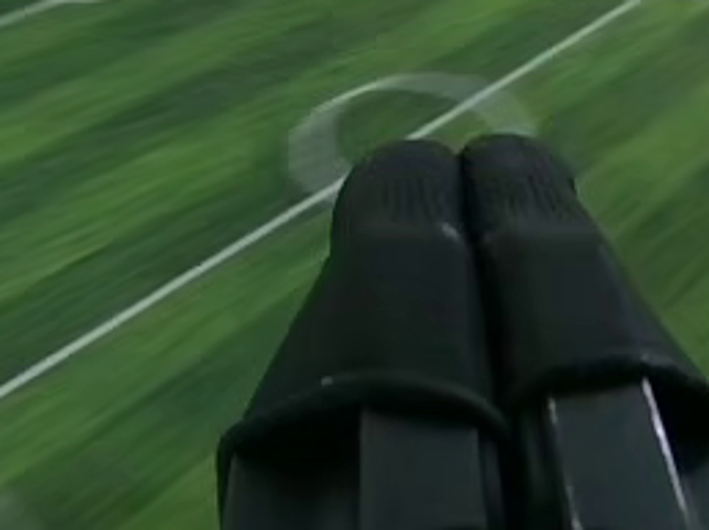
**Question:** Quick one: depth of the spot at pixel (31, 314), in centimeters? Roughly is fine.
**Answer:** That's 14 centimeters.

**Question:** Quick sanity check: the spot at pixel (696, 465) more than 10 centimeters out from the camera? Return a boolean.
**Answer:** False

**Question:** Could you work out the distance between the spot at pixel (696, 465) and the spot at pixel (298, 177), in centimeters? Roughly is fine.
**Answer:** About 11 centimeters apart.

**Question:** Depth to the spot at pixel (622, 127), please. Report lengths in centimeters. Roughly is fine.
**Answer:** Estimated at 18 centimeters.

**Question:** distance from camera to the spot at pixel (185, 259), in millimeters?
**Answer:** Roughly 149 millimeters from the viewpoint.

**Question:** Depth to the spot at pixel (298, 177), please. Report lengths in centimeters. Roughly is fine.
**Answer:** 16 centimeters.

